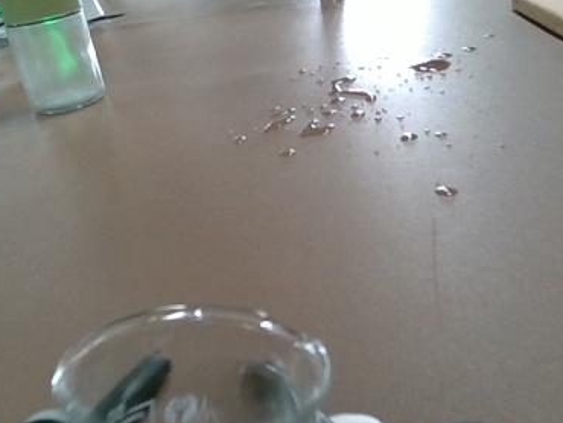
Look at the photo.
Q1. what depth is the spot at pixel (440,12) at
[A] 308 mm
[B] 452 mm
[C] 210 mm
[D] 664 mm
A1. D

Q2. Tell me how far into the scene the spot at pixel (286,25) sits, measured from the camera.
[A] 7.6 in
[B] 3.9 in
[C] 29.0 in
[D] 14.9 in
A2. C

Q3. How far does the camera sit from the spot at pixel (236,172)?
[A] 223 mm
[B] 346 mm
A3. B

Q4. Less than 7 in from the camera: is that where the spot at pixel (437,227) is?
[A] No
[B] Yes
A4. A

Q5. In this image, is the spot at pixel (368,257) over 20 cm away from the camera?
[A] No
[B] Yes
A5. B

